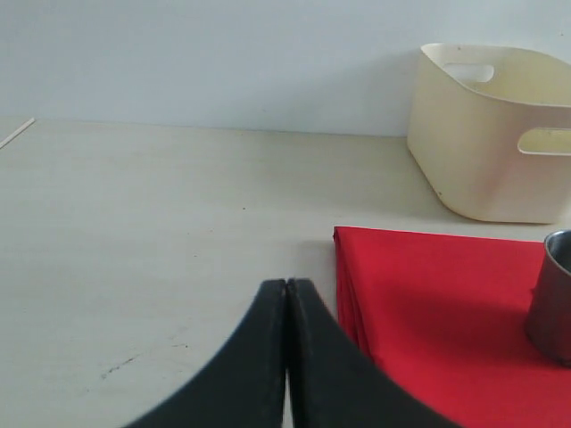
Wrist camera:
Which direction in the image should the red cloth near column 433, row 305 move to be in line with the gripper? Say right or left.
Answer: left
In the photo, is the red cloth near column 433, row 305 right or left of the cup?
Answer: left
